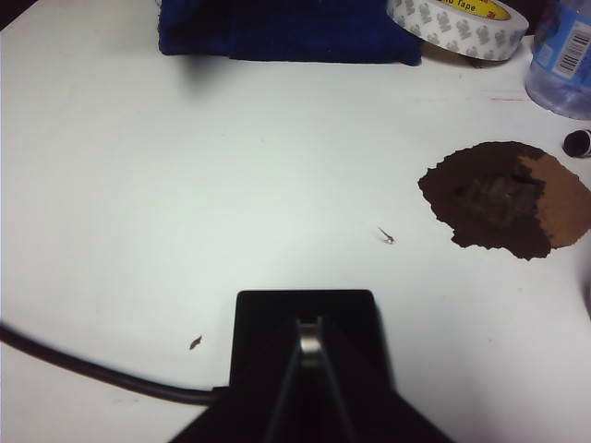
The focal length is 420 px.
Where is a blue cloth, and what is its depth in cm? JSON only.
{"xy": [287, 31], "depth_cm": 34.9}
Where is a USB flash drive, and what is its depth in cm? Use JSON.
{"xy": [311, 344], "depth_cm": 8.7}
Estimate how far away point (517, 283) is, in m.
0.198
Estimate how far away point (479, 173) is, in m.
0.253
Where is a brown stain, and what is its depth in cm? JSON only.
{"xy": [508, 208], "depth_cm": 23.3}
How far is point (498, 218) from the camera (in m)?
0.227
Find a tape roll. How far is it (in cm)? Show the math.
Location: (457, 26)
Edge pixels: (408, 31), (525, 31)
Size in pixels = 525 − 408 = 117 px
Physical size ≈ 9.6 cm
Distance from the camera = focal length × physical size ÷ size in pixels = 420 × 9.6 ÷ 117 = 34.5 cm
